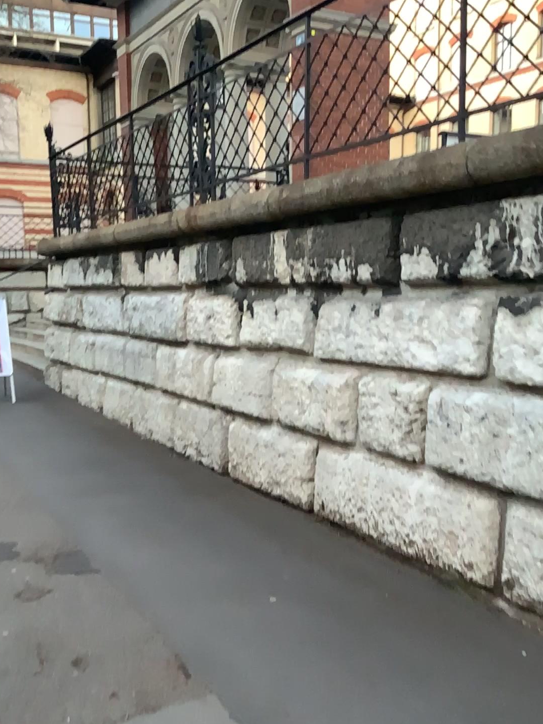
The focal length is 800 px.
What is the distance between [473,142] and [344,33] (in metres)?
1.50

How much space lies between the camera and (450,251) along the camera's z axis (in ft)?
12.2

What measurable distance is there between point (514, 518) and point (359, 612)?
773 millimetres

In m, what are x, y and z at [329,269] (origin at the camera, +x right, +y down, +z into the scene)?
(0.33, -0.52, 4.58)

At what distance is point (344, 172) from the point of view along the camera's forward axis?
435cm

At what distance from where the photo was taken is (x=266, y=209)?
5.02m

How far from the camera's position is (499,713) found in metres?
2.65

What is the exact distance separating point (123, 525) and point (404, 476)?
1.67m

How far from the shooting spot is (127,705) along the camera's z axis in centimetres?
271

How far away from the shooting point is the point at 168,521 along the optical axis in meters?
4.64

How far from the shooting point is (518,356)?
336 centimetres

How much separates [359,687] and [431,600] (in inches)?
32.6

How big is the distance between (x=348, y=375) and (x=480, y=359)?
1.00 metres

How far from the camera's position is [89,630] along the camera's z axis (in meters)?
3.26

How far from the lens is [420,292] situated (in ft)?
12.9

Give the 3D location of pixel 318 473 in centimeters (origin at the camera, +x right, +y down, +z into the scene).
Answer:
(27, 64, 461)

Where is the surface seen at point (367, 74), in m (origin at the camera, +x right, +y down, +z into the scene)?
(0.52, -1.54, 4.36)
